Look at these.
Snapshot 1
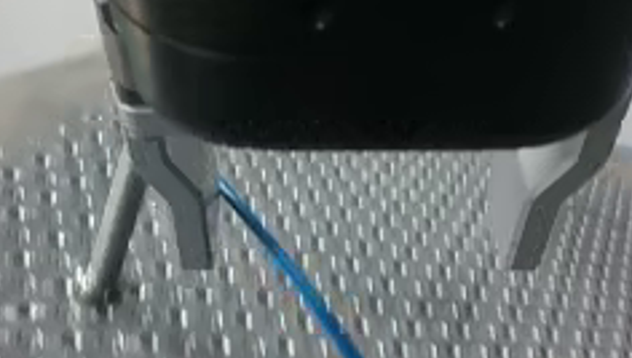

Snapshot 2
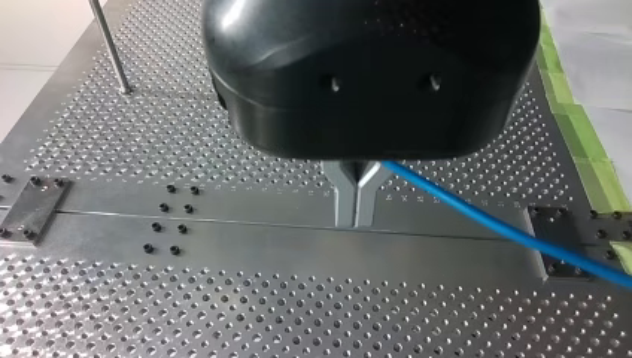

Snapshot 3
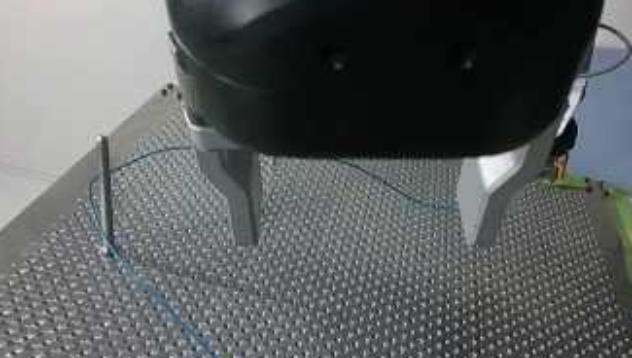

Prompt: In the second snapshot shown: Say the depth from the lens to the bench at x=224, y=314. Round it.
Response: 47 cm

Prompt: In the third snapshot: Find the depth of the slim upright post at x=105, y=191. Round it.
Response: 66 cm

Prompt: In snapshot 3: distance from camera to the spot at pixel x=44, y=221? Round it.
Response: 74 cm

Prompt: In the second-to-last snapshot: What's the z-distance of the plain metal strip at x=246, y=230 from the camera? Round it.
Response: 54 cm

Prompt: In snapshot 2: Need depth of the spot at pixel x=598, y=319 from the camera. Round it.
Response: 47 cm

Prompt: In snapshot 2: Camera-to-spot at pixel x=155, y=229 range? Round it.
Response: 53 cm

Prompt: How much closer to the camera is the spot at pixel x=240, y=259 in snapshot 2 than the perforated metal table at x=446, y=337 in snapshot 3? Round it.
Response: 16 cm

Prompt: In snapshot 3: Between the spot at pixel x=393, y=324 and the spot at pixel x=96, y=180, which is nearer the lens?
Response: the spot at pixel x=393, y=324

